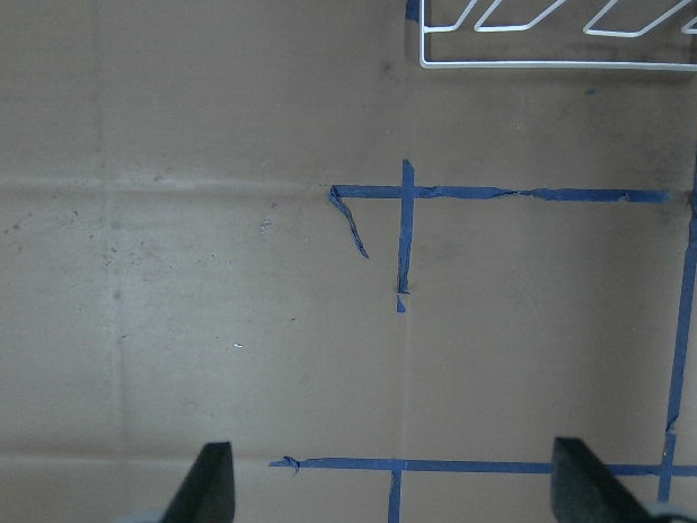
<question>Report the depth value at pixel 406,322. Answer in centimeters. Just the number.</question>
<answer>44.9</answer>
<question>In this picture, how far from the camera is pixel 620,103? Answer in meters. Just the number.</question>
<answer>0.421</answer>
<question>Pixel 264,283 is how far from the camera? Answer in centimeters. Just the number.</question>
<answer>44.7</answer>
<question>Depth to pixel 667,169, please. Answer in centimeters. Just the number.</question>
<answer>42.8</answer>
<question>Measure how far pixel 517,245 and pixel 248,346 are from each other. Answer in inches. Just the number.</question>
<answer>9.6</answer>
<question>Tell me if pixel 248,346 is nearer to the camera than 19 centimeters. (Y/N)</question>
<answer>N</answer>
